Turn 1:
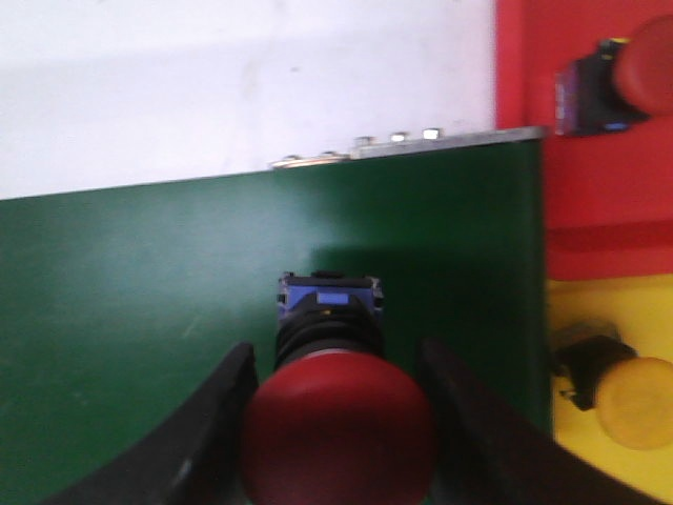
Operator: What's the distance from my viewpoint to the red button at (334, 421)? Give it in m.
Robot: 0.085
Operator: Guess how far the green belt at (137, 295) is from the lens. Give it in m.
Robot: 0.215
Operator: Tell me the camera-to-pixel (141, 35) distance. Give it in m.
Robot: 0.278
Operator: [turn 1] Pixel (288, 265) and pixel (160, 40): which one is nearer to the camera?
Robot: pixel (288, 265)
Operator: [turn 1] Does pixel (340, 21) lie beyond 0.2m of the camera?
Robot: Yes.
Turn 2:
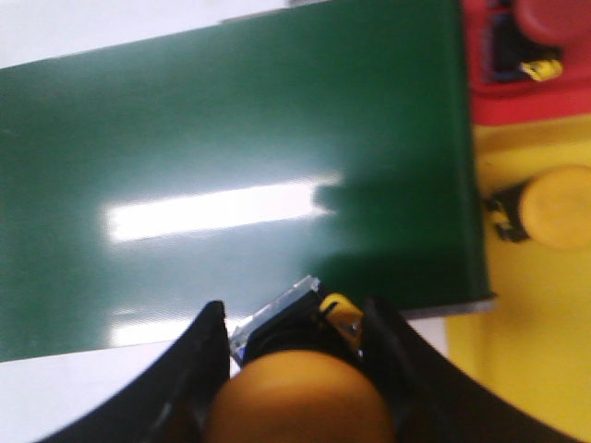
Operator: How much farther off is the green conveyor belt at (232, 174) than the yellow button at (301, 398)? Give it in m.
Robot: 0.136
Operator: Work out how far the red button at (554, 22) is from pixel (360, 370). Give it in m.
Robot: 0.170
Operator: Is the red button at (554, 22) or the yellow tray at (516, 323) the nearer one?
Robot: red button
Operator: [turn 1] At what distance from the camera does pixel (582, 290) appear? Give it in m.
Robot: 0.275
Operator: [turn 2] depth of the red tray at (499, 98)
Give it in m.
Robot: 0.240
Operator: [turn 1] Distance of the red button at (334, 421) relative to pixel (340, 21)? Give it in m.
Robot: 0.238
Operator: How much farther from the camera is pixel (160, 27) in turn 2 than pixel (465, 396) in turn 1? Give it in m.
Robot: 0.206
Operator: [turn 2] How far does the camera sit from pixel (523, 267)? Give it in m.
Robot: 0.264
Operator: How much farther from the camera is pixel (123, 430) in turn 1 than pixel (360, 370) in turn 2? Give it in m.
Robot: 0.107
